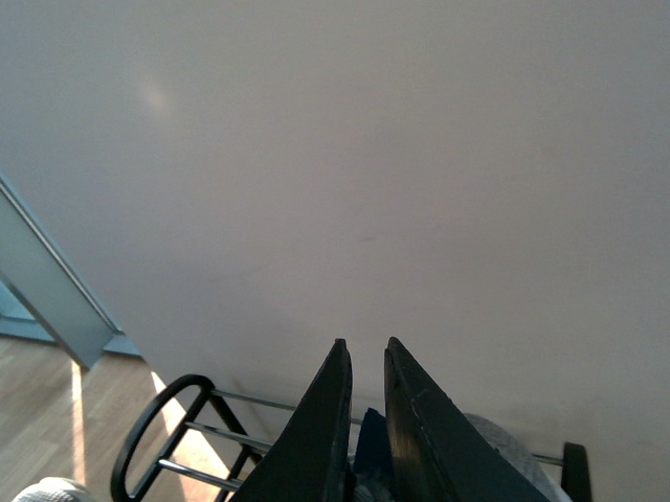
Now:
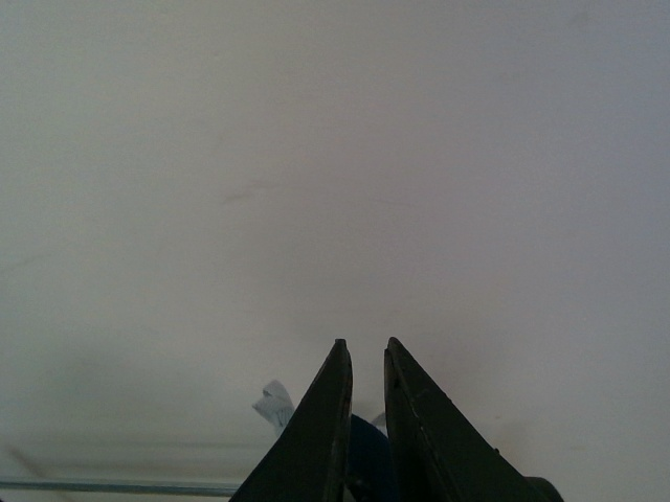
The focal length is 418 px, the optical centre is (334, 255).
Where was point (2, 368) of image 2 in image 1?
[237, 327]
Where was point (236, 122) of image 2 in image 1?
[367, 200]
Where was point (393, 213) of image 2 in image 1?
[460, 250]
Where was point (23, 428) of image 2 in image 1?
[243, 366]
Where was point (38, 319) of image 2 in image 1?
[259, 300]
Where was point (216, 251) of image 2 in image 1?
[356, 267]
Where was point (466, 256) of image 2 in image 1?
[513, 278]
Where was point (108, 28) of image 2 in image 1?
[307, 160]
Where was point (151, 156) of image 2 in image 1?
[323, 216]
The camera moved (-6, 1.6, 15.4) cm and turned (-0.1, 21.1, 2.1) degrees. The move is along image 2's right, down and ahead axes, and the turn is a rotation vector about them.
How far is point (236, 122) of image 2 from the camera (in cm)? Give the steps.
In image 1: (367, 200)
Lens distortion: small
Corrected for the turn = (367, 200) rotated by (0.1, -21.1, -2.1) degrees = (207, 199)
Shift in y = 199 - 122 = 77 px
Pixels from centre = 199 - 255 = -56 px
Depth = (focal length * move down - pixels from centre * move ahead) / shift = (418 * 1.6 - (-56) * 15.4) / 77 = (668.8 - (-862.4)) / 77 = 1531.2 / 77 = 19.9 cm
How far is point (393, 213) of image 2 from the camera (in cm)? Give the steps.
In image 1: (460, 250)
Lens distortion: small
Corrected for the turn = (460, 250) rotated by (0.1, -21.1, -2.1) degrees = (302, 248)
Shift in x = 302 - 393 = -91 px
Pixels from centre = 302 - 334 = -32 px
Depth = (focal length * move right - pixels from centre * move ahead) / shift = (418 * (-6) - (-32) * 15.4) / (-91) = (-2508 - (-492.8)) / (-91) = -2015.2 / (-91) = 22.1 cm
